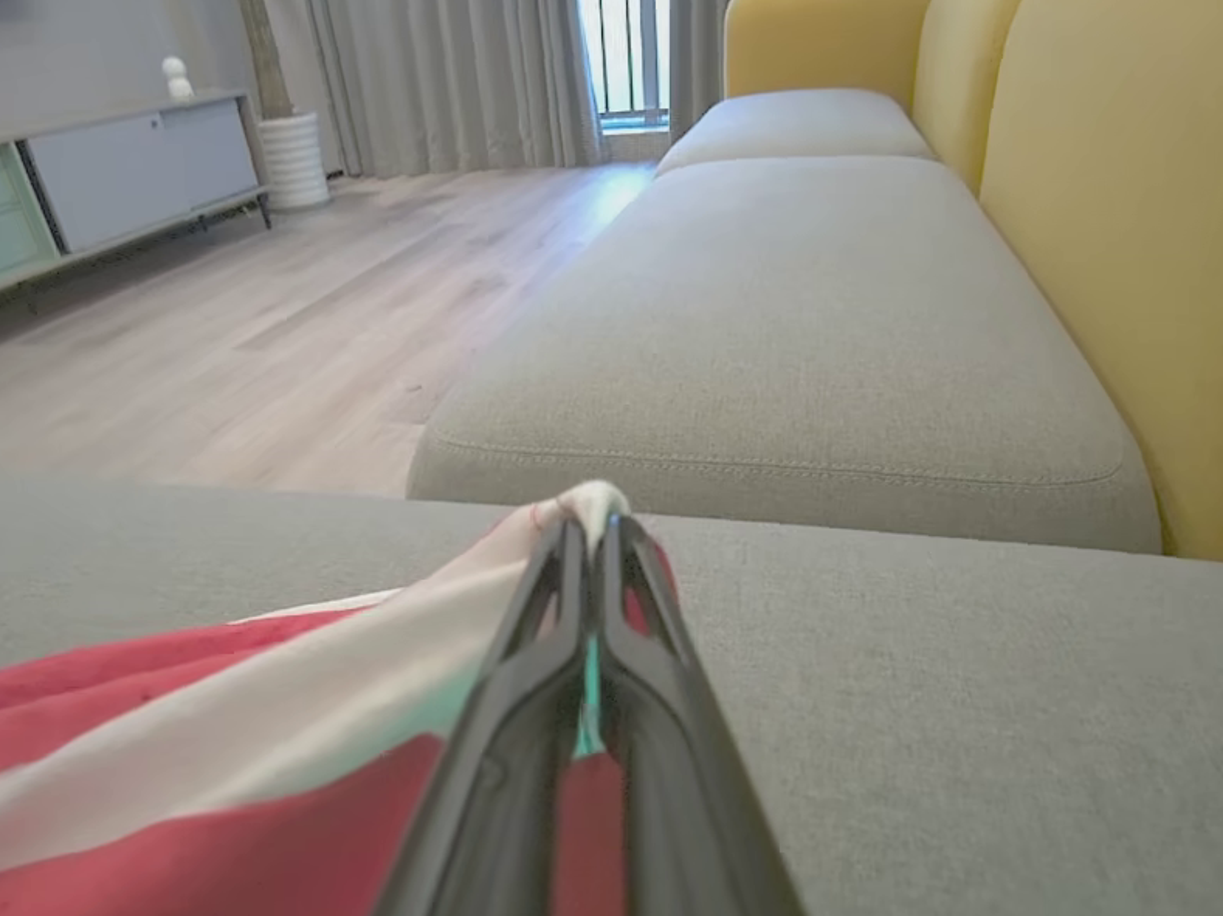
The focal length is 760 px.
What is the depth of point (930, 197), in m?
1.070
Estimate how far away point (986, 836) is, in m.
0.239
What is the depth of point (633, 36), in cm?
345.6
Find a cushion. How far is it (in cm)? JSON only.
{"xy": [847, 129], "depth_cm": 158.5}
